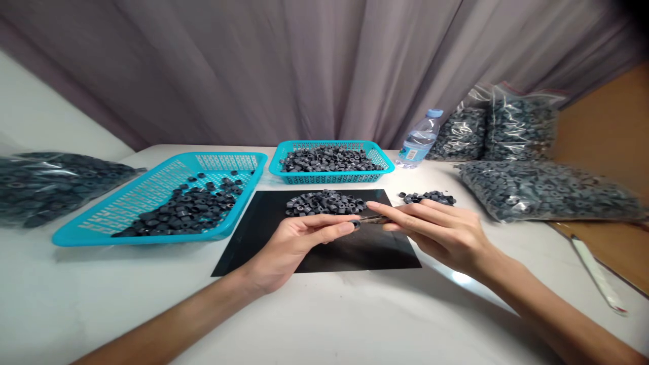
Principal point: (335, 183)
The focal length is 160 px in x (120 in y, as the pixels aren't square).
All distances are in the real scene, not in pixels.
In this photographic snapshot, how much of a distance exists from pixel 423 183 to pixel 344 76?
40.2 cm

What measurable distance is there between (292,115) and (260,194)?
1.028 ft

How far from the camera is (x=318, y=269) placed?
0.239 meters

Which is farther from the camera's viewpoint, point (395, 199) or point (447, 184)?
point (447, 184)

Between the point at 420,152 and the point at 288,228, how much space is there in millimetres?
402

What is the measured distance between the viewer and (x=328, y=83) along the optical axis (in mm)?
386

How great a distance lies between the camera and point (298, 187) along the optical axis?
1.200 feet

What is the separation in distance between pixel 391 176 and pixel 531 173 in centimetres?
26.5

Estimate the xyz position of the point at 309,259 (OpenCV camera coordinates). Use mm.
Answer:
(-40, 153, 244)

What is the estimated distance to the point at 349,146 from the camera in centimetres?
48.8

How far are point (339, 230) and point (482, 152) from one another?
554 mm

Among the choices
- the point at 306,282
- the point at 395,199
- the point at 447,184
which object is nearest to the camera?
the point at 306,282

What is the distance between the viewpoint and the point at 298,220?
20.3 cm

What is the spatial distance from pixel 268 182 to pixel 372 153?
29.9cm

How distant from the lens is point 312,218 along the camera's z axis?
0.202 m

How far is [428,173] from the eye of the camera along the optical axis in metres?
0.456

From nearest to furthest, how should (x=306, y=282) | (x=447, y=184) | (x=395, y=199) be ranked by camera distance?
(x=306, y=282) < (x=395, y=199) < (x=447, y=184)

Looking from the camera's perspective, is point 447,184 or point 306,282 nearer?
point 306,282

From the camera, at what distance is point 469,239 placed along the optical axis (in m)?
0.145

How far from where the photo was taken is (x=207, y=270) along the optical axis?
22.5 centimetres

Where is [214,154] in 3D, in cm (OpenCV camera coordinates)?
(-29.3, -9.3, 38.8)

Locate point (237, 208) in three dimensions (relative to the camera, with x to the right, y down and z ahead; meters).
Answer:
(-0.153, 0.053, 0.249)
